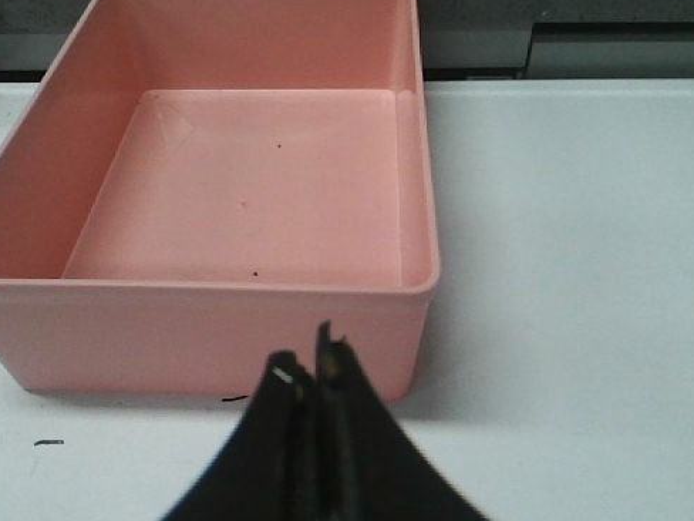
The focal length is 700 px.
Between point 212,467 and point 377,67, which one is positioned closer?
point 212,467

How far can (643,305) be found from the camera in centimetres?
42.9

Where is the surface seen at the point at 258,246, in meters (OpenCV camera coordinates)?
(-0.058, -0.009, 0.457)

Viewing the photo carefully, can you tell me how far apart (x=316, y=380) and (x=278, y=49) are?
487mm

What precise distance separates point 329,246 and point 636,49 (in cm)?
31.8

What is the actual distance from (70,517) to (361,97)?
1.220ft

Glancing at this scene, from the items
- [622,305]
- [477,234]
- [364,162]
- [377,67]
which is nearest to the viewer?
[622,305]

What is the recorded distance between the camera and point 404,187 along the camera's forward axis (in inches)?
17.80

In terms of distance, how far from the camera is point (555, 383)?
1.291 ft

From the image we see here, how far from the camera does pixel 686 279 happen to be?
0.443m

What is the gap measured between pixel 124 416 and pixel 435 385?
0.169 metres

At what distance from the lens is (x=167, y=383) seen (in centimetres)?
37.3

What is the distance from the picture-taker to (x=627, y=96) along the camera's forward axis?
0.569 m

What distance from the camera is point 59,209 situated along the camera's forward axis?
432 millimetres

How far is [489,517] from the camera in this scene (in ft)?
1.134

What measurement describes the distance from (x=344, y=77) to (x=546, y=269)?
0.232 m

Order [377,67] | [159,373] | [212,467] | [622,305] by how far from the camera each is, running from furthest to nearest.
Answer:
[377,67], [622,305], [159,373], [212,467]

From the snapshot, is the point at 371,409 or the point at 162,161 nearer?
the point at 371,409

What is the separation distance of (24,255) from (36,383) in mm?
73

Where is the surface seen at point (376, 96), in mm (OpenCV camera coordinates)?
(24, -134, 567)

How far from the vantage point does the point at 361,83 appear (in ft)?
1.872

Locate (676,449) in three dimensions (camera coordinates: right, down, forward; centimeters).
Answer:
(16.2, 9.2, 36.9)
